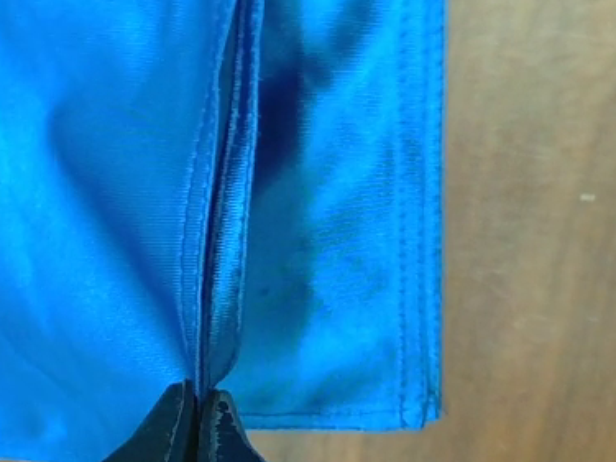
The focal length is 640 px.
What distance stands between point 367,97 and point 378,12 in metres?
0.021

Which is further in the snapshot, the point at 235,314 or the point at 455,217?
the point at 455,217

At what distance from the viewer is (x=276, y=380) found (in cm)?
19.9

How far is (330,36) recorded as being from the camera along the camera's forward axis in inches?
6.86

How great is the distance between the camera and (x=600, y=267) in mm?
185

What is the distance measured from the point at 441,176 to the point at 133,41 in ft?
0.304

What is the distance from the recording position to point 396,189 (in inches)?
7.28

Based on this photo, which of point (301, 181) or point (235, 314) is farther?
point (301, 181)

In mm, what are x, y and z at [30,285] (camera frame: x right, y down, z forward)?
(-90, 17, 199)

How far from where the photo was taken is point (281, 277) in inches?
7.47

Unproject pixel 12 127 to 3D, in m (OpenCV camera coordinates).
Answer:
(-0.091, -0.032, 0.191)

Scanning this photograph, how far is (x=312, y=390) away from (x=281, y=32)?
105mm

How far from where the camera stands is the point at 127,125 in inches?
7.23

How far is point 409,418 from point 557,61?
0.355 ft

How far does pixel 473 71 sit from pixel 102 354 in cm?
13.7

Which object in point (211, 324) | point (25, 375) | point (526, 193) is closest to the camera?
point (211, 324)

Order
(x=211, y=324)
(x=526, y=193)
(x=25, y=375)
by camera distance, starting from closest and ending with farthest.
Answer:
(x=211, y=324), (x=526, y=193), (x=25, y=375)

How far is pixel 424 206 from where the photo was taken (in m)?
0.185

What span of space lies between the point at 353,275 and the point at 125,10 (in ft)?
0.321

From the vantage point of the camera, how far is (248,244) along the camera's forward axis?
18.6 centimetres

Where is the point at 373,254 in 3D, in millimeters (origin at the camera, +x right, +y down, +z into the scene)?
(19, 7, 189)

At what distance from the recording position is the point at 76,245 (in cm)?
19.3
